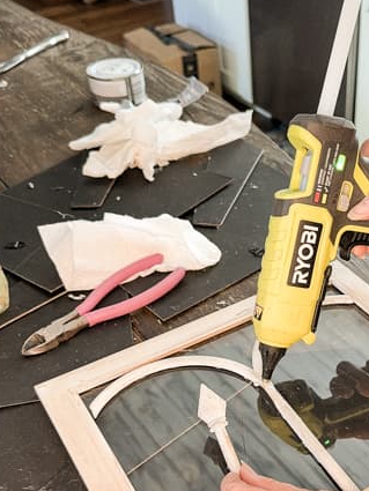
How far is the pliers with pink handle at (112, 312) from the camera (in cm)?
86.6
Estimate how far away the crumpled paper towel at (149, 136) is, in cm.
115.5
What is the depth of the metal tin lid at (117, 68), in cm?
128.1
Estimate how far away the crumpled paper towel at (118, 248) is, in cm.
94.3
